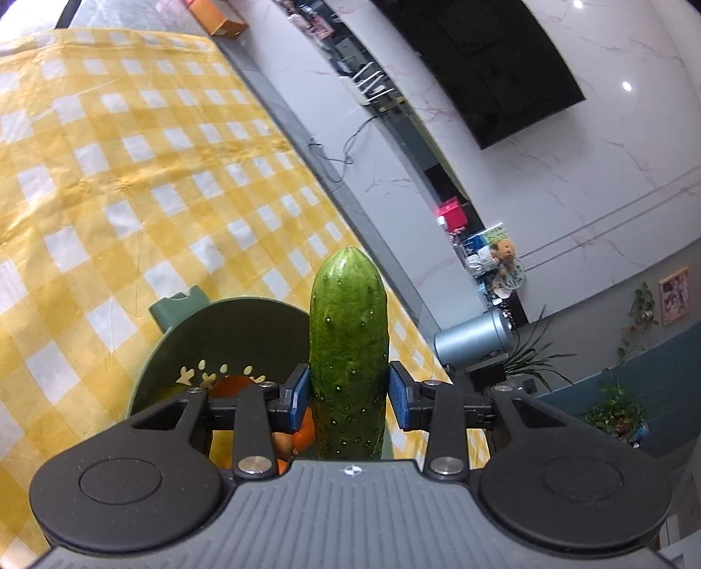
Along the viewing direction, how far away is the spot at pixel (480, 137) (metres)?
1.445 metres

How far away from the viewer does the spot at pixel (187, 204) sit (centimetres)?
26.5 centimetres

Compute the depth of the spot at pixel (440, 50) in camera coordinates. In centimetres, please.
126.3 centimetres

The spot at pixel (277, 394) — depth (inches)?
4.3 inches

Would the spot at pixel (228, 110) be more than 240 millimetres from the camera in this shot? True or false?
True

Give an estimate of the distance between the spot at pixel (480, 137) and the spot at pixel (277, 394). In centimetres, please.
171.1 centimetres

